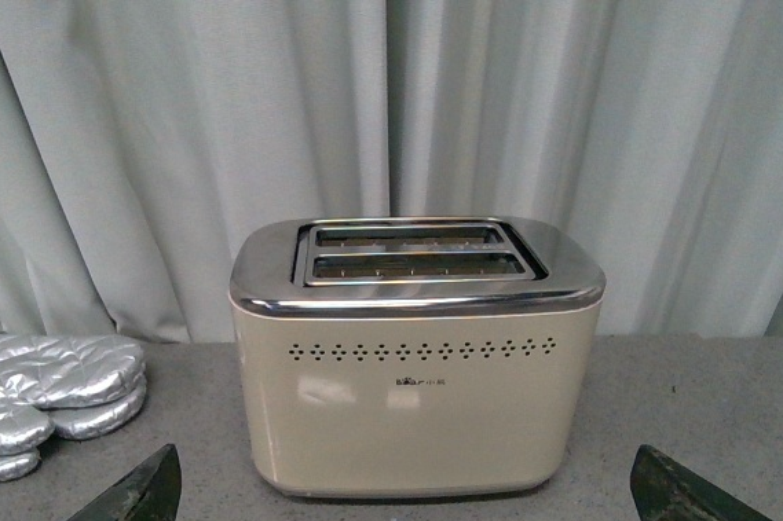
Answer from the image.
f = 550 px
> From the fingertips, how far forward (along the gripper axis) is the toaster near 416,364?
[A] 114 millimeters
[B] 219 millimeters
[B] 219 millimeters
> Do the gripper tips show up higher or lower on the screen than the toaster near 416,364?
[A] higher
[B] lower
[B] lower
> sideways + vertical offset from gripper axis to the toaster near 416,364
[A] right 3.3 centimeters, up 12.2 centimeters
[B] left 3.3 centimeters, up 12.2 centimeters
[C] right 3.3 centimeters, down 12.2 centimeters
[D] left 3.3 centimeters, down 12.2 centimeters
[C] right 3.3 centimeters, down 12.2 centimeters
